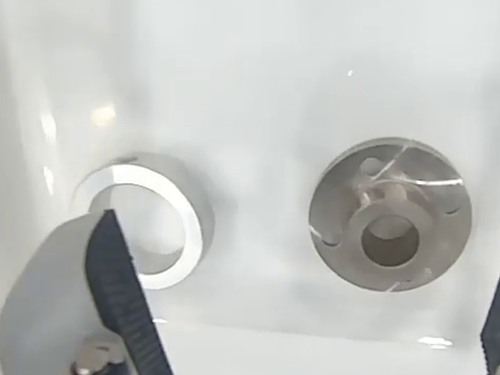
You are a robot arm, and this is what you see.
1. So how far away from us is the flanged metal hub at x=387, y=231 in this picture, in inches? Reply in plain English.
The z-distance from the camera to the flanged metal hub at x=387, y=231 is 7.2 inches.
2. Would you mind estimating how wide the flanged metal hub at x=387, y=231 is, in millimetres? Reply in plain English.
The flanged metal hub at x=387, y=231 has a width of 55 millimetres.
